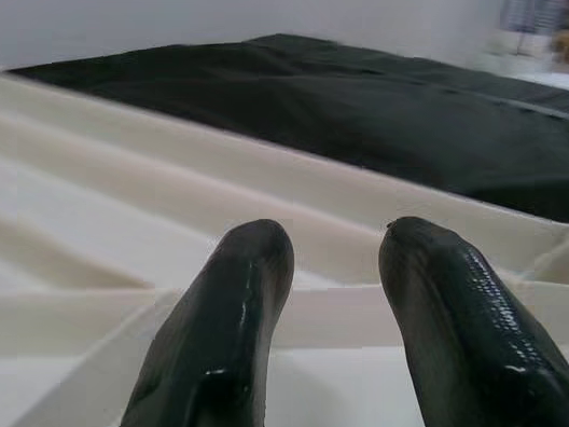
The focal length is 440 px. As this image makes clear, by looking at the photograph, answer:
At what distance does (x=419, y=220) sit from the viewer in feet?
0.316

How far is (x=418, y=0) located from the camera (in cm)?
87.3

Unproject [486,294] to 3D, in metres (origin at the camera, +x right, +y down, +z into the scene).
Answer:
(0.030, 0.012, 0.064)

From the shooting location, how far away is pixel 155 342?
0.214 ft

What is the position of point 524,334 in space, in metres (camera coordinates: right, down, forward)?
(0.033, 0.017, 0.059)

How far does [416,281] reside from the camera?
0.076m

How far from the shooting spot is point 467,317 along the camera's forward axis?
0.061 m

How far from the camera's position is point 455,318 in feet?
0.204

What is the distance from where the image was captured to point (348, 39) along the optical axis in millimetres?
855

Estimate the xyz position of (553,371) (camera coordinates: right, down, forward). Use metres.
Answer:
(0.036, 0.021, 0.057)

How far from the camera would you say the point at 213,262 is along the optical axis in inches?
2.93

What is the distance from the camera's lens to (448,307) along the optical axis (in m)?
0.064
